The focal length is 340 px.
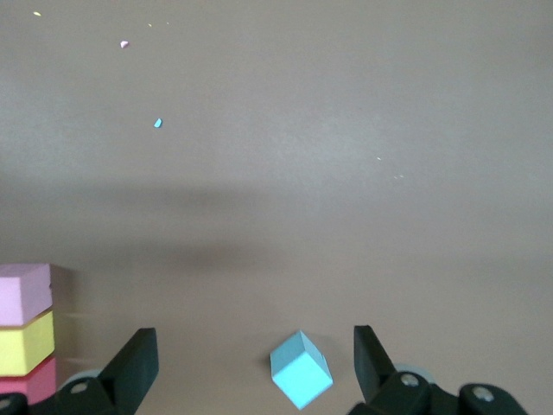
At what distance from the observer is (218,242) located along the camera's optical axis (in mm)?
471

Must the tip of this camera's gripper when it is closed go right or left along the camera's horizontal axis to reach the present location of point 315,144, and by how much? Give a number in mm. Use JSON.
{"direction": "right", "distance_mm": 62}

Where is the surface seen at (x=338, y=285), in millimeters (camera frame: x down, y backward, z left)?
(112, -485, -87)

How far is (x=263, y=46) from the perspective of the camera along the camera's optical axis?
0.444 metres

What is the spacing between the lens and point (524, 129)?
0.470m

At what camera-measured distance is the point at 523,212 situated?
48.4 cm

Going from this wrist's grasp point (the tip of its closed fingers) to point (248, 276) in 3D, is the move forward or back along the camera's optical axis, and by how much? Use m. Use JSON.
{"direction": "forward", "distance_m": 0.314}

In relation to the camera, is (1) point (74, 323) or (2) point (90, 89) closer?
(2) point (90, 89)

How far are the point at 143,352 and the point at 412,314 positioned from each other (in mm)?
452

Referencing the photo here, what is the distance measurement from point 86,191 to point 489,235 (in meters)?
0.576

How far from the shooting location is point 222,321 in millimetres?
484

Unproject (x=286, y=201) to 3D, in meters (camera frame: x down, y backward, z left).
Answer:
(-0.010, -0.468, -0.011)

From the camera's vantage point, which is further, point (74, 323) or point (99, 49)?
point (74, 323)

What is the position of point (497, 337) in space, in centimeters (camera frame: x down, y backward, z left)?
(19.6, -50.4, -33.3)

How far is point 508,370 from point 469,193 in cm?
28.5

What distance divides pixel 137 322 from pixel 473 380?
0.515 meters

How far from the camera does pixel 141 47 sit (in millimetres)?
438

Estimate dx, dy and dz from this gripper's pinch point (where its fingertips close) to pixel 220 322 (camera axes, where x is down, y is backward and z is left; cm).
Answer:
(10.4, -32.0, 7.3)

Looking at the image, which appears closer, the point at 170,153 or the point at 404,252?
the point at 170,153

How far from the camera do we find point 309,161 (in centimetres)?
46.3

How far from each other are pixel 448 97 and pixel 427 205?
0.500 feet

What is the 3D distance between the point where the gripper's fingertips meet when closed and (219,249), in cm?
31.7

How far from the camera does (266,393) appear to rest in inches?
19.65

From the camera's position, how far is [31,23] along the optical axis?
1.407 ft

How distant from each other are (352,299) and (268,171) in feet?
0.730
